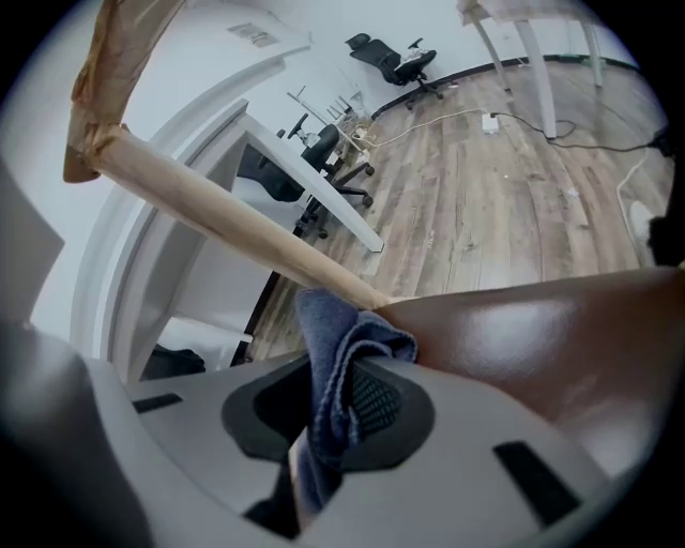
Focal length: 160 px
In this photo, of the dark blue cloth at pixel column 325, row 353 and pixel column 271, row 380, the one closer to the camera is pixel column 271, row 380.
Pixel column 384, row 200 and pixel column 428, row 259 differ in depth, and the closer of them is pixel column 428, row 259.
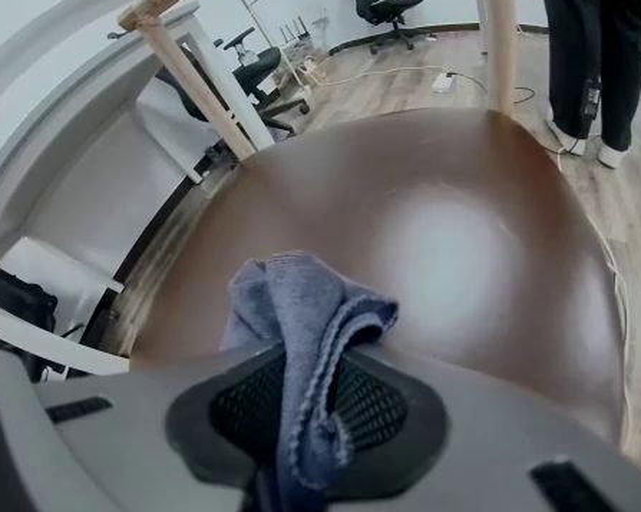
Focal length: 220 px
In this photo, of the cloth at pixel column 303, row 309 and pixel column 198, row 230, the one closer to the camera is the cloth at pixel column 303, row 309.
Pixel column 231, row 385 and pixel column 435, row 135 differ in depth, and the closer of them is pixel column 231, row 385.
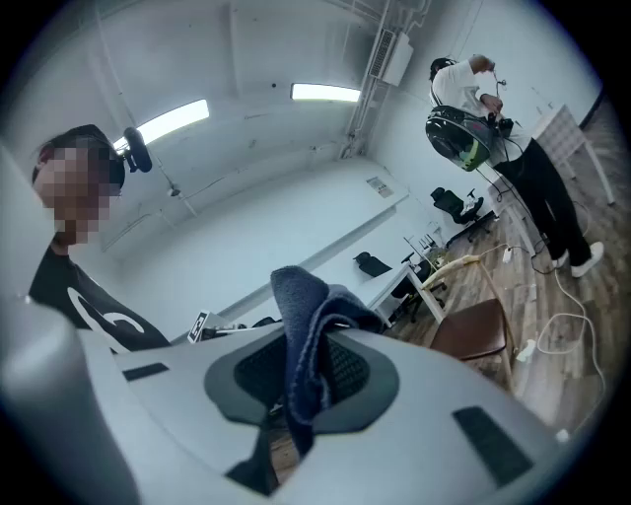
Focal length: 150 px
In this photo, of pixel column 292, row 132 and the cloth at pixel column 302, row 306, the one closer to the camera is the cloth at pixel column 302, row 306.
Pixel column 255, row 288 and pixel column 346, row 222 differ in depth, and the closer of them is pixel column 255, row 288.
